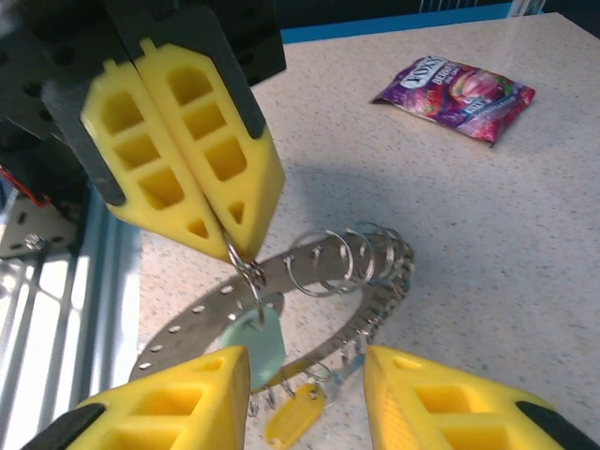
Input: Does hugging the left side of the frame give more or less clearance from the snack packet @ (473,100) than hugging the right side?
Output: More
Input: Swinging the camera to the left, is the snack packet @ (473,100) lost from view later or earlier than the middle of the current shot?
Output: Earlier
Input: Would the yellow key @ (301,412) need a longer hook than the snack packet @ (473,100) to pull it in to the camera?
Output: No
